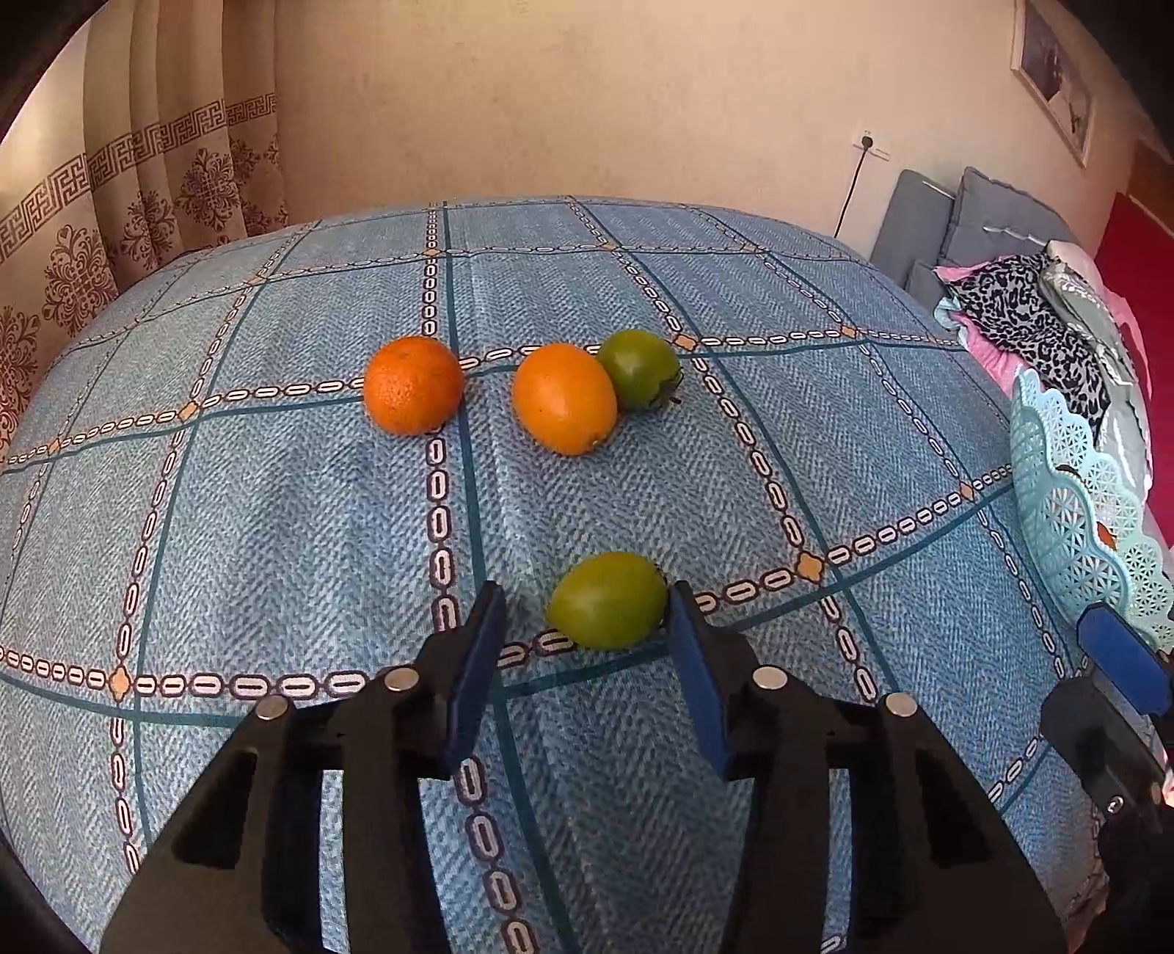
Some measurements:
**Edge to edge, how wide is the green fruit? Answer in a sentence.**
The green fruit measures 0.027m across.

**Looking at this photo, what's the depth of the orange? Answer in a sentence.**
In this image, the depth of the orange is roughly 0.145m.

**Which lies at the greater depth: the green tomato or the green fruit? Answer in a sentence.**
Of the green tomato and the green fruit, the more remote from the camera is the green tomato.

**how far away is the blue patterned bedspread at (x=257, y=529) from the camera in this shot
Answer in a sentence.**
The blue patterned bedspread sits 0.125m from the camera.

